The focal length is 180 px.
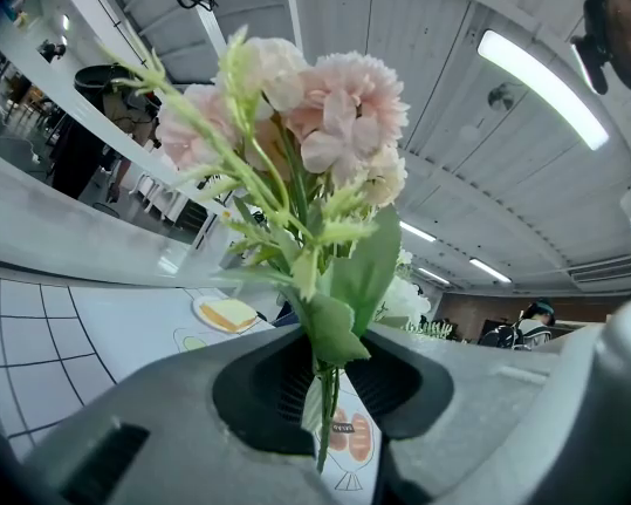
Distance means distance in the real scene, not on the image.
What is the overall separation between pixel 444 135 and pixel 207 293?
2.469 meters

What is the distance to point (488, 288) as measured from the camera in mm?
3502

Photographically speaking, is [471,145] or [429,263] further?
[429,263]

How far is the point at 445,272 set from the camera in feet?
13.532

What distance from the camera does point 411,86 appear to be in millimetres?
1135

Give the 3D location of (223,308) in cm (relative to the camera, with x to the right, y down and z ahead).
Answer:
(-24.0, 14.8, 42.9)

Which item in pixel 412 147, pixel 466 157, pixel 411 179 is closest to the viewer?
pixel 466 157

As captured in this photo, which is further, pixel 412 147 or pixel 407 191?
pixel 407 191

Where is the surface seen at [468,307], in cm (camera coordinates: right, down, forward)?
(434.7, 169.7, 395.8)

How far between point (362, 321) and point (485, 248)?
14.532 feet

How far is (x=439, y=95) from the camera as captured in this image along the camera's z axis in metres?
1.056

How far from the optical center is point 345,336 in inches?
3.30

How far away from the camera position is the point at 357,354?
0.276 ft

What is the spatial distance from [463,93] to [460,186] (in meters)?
1.293

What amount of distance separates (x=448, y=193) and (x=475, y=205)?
0.453 meters

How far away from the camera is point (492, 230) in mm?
2192

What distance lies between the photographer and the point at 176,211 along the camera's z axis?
305.3cm
